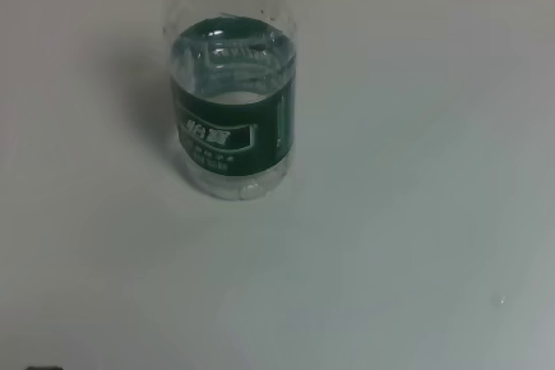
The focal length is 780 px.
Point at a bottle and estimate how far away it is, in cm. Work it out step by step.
Position in the image: (230, 31)
Edge pixels: (169, 61), (295, 61)
Apparent size = 295 - 169 = 126 px
Real size ≈ 5.5 cm
Distance = focal length * real size / apparent size = 780 * 5.5 / 126 = 34.0 cm
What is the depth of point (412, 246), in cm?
39.8
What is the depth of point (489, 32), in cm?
50.7
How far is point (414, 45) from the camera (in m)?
0.491
